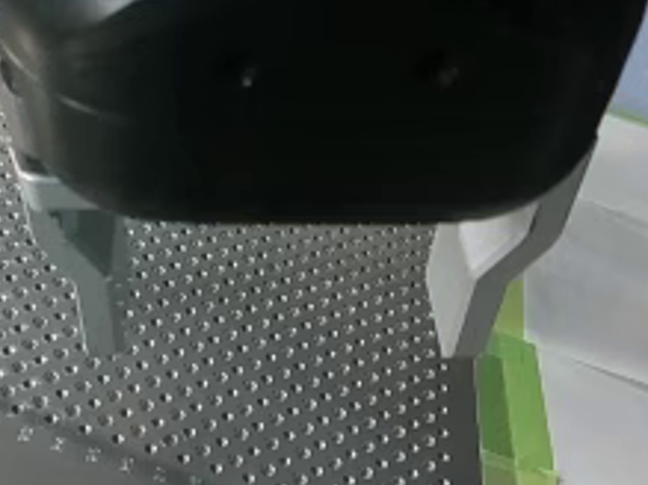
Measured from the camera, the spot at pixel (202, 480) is 50.8 cm away.
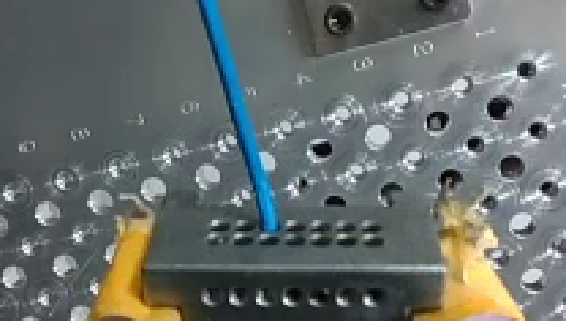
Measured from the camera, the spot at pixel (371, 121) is 27.3 cm away.
